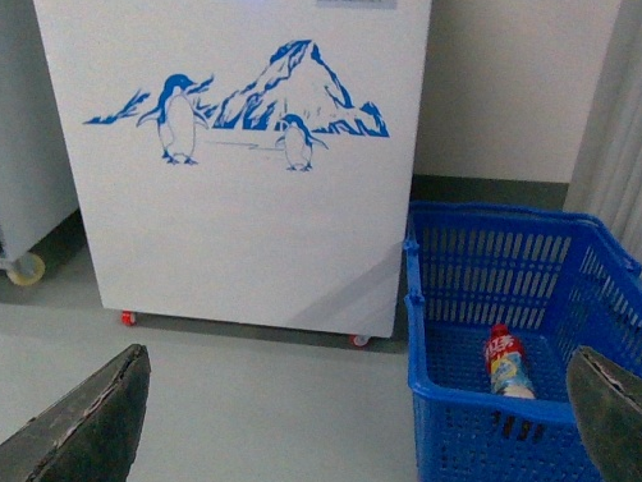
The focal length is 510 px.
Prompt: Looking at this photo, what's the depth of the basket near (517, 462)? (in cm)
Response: 58.8 centimeters

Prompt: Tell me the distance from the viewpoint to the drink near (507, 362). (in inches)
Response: 30.8 inches

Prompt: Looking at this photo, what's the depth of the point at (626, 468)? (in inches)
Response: 3.3 inches

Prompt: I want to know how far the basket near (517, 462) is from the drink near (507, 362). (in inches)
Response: 8.5 inches

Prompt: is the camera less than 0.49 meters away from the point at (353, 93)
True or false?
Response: False

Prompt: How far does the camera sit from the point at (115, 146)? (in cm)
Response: 75.4 centimeters

